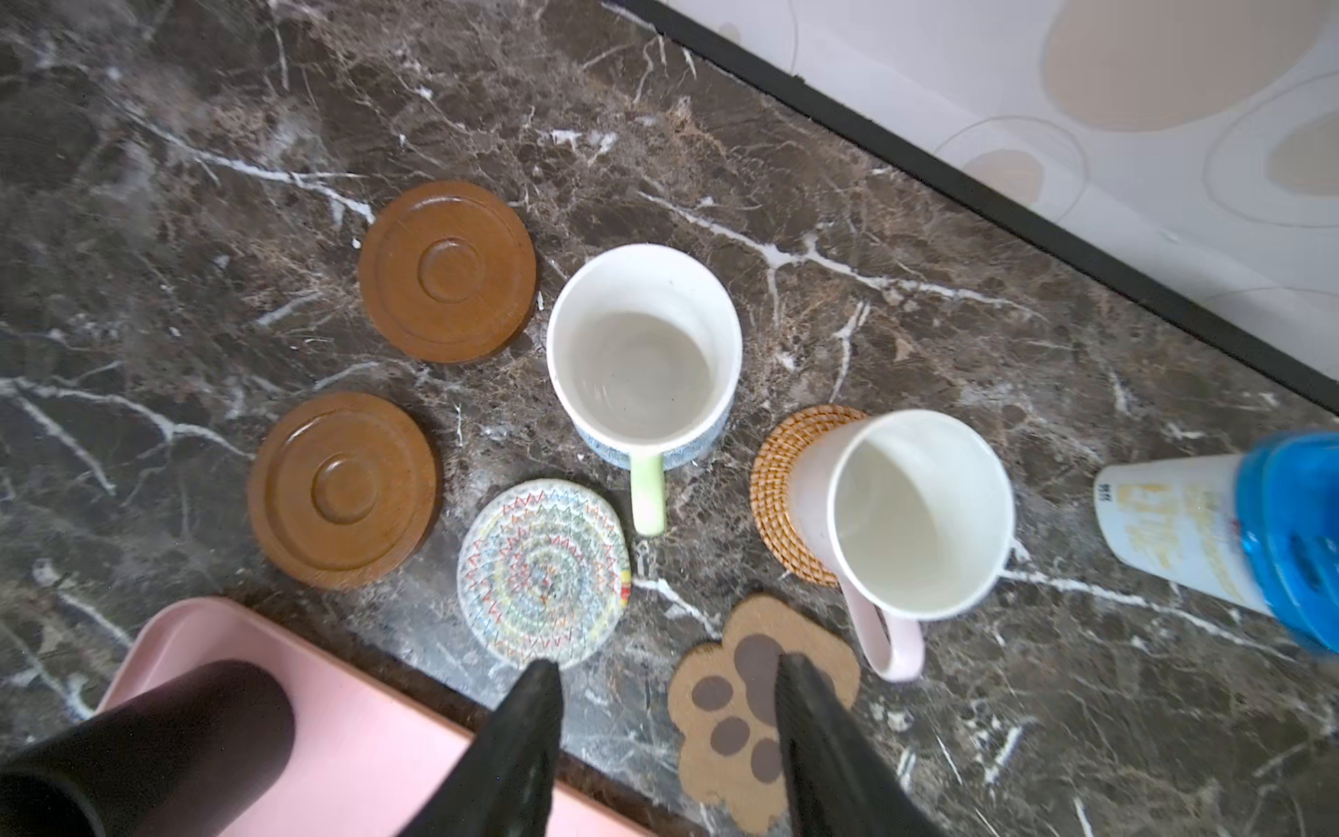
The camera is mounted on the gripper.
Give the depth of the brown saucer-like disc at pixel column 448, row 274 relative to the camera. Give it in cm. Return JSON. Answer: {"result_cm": 29.9}
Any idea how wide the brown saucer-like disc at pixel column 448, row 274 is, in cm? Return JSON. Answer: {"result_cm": 10.9}
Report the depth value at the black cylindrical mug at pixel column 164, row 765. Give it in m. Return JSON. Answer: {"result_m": 0.207}
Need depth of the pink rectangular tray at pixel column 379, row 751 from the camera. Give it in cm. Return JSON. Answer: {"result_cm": 27.7}
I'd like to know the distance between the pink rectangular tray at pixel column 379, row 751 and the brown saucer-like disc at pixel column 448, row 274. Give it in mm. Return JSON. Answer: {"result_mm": 272}
